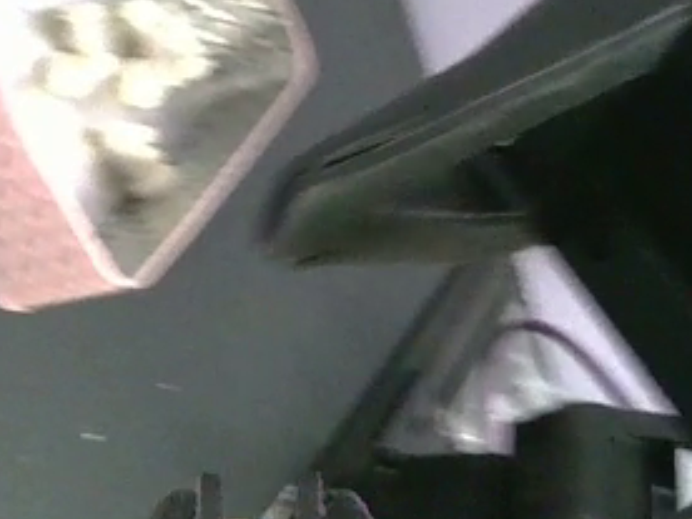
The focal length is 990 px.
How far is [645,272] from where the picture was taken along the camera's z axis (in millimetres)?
173

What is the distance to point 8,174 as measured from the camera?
0.272 m

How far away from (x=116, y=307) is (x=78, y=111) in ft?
0.241

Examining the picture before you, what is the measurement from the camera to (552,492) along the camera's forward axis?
42.1cm

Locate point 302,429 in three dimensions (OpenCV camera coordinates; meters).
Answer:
(-0.021, 0.079, 0.463)

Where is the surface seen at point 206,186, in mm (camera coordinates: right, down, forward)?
(-49, -26, 341)

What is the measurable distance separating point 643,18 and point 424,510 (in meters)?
0.359

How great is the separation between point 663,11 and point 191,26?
311mm

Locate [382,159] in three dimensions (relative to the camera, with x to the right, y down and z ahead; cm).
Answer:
(0.4, -1.3, 12.5)

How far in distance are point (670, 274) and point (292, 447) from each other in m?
0.306

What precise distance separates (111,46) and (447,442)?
325mm

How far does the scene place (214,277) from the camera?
0.418 meters

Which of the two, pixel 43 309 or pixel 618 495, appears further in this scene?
pixel 618 495

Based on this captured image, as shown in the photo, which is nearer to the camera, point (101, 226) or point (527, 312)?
point (101, 226)

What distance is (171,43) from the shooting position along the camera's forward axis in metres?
0.388

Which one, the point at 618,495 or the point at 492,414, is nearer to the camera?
the point at 618,495

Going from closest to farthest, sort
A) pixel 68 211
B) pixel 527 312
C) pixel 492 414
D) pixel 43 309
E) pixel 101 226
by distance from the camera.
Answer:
pixel 68 211, pixel 43 309, pixel 101 226, pixel 492 414, pixel 527 312

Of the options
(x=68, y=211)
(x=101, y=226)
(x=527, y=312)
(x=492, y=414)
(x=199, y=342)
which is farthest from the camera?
(x=527, y=312)

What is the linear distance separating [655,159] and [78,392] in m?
0.231

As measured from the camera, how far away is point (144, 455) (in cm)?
36.4

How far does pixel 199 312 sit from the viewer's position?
1.332ft

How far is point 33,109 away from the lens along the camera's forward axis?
1.087ft

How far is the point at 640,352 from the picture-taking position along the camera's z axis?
7.02 inches
